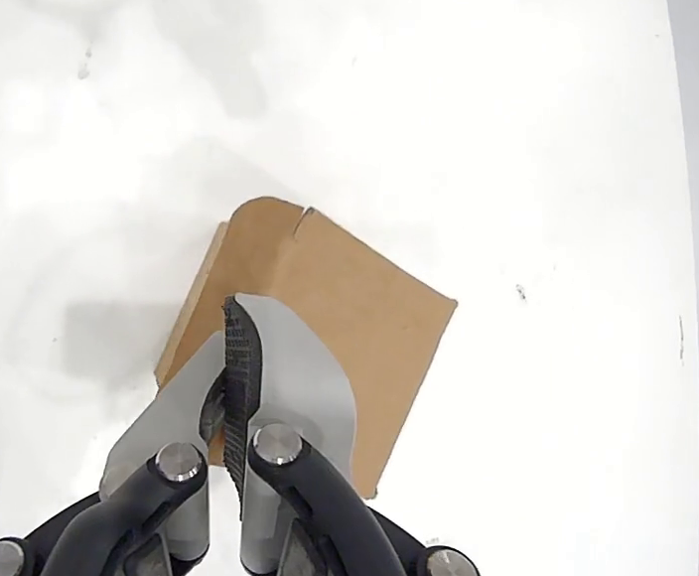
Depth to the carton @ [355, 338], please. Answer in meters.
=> Around 0.169 m.
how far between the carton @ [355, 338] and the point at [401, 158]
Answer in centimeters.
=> I'd say 13.4 cm.
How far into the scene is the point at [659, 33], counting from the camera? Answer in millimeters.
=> Its depth is about 348 mm.
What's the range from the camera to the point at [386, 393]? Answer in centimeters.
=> About 17.7 cm from the camera.
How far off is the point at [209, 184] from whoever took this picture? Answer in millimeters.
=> The camera is 224 mm from the point at [209, 184].
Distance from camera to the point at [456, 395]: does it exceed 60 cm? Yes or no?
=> no
